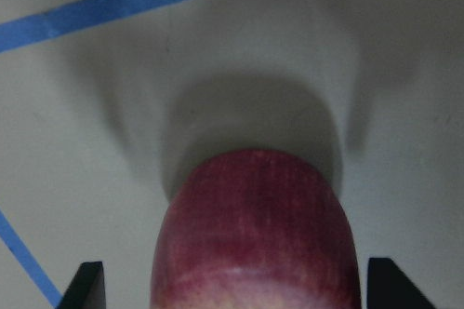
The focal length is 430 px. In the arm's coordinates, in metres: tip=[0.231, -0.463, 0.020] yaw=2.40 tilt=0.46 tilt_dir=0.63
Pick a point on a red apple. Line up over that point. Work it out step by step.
Red apple: pixel (256, 257)
Spot straight below the gripper: (234, 220)
Offset right in the image ≈ 0.007 m
Offset up in the image ≈ 0.031 m (measured parallel to the ground, though from here the point appears below the landing spot)
Image right, in the arm's axes = (cos(yaw), sin(yaw)) = (cos(2.40), sin(2.40)) = (-0.737, 0.675)
Image up, in the arm's axes = (-sin(yaw), cos(yaw)) = (-0.675, -0.737)
Move = offset right × image right + offset up × image up = 0.007 × (-0.737, 0.675) + 0.031 × (-0.675, -0.737) = (-0.026, -0.018) m
Target = tip + move = (0.231, -0.463) + (-0.026, -0.018) = (0.205, -0.481) m
Length of the move = √((-0.026)² + (-0.018)²) = 0.032 m
Lined up before moving (within 0.02 m)? 0.032 ≥ 0.02, so no
